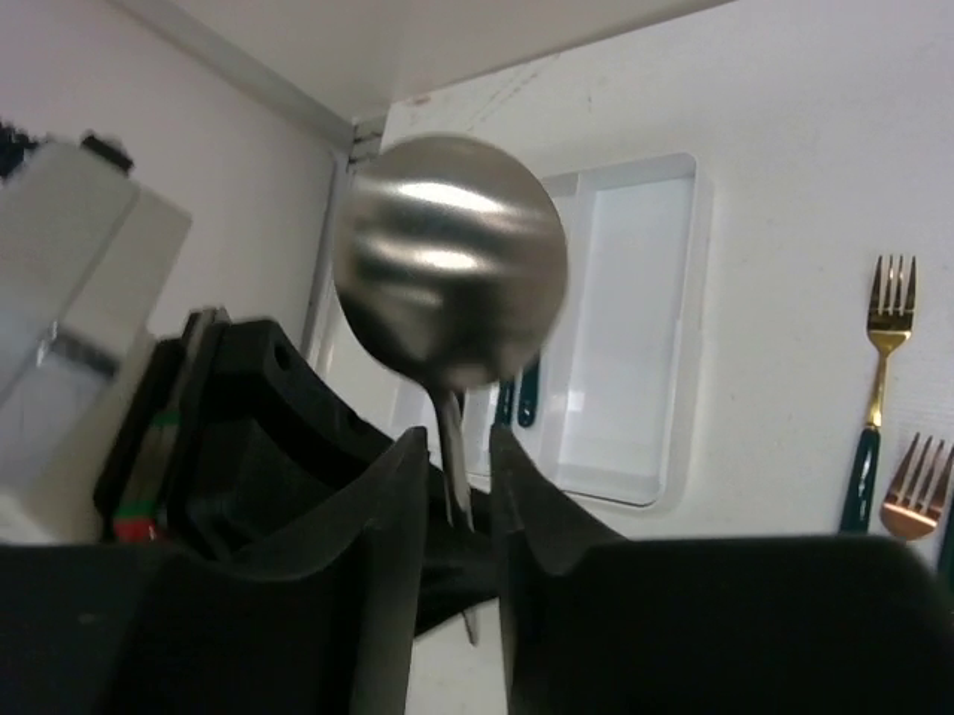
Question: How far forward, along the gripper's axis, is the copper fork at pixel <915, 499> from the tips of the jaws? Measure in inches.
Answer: 2.8 inches

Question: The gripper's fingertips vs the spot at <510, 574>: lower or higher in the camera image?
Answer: higher

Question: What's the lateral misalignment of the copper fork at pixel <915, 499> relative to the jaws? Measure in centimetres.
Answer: 25.7 centimetres right

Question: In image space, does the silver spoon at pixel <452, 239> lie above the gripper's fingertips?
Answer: yes

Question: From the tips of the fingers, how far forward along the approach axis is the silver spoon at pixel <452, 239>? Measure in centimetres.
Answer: 2.1 centimetres

